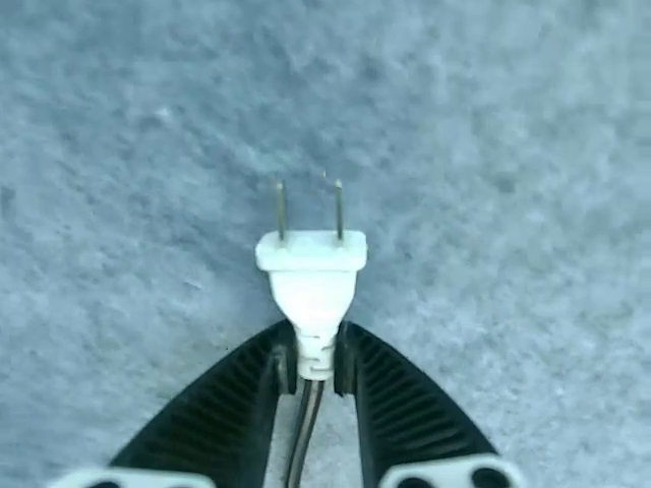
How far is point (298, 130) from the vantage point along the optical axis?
0.319 feet

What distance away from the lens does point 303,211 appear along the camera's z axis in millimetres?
106

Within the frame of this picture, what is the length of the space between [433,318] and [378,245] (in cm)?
2.6

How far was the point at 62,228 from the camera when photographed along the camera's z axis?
0.364 feet

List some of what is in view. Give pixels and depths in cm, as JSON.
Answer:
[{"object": "white two-prong plug", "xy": [312, 266], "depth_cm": 10.2}]

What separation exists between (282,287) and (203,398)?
2.8 cm

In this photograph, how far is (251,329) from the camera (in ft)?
0.40

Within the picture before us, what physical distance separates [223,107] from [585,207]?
3.22 inches

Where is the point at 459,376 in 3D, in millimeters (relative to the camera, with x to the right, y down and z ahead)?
(34, 36, 127)

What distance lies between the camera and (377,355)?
107mm

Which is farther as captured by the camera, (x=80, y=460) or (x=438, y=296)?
(x=80, y=460)

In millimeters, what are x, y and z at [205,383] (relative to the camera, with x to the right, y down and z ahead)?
(-27, 29, 97)

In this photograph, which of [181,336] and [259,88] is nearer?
[259,88]

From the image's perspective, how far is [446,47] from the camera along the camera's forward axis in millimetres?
88

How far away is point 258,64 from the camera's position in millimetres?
91

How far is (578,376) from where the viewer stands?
0.410ft

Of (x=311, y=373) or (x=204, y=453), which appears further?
(x=311, y=373)

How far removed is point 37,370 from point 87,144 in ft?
0.24
